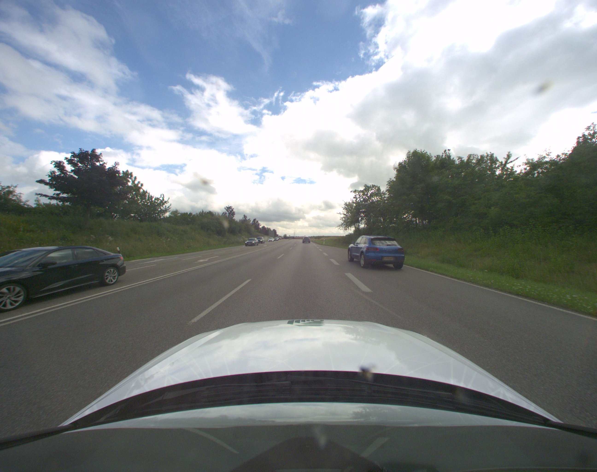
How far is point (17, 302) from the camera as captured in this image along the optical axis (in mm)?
5244

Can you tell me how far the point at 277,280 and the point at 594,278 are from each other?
397 inches

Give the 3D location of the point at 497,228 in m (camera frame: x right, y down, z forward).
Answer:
(13.23, -0.44, 15.15)

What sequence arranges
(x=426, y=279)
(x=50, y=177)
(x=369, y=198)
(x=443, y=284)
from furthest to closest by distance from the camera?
1. (x=369, y=198)
2. (x=50, y=177)
3. (x=426, y=279)
4. (x=443, y=284)

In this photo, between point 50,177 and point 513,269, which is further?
point 50,177

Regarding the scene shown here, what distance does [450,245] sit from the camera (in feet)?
55.2

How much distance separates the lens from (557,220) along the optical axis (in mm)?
11918

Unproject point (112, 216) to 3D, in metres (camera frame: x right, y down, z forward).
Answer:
(-26.34, -2.46, 30.90)

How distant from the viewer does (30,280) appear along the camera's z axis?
550cm

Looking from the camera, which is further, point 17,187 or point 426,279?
point 17,187

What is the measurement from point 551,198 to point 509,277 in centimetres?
684

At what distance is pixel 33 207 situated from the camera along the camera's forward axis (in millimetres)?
23835

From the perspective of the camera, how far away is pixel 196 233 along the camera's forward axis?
135 ft

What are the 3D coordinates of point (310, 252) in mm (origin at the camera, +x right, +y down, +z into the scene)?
(689, 1666, 20865)

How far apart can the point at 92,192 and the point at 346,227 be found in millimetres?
34643

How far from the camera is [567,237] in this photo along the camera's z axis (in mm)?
10780

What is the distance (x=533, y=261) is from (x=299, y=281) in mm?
11308

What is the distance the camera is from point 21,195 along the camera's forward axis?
21.9 metres

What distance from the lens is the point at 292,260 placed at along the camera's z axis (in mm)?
14255

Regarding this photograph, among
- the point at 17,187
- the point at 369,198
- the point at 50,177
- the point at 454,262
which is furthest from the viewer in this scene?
the point at 369,198

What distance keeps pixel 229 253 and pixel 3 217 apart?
16229 millimetres

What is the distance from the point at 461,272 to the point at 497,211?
9.10 metres

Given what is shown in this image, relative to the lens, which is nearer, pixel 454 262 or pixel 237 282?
pixel 237 282
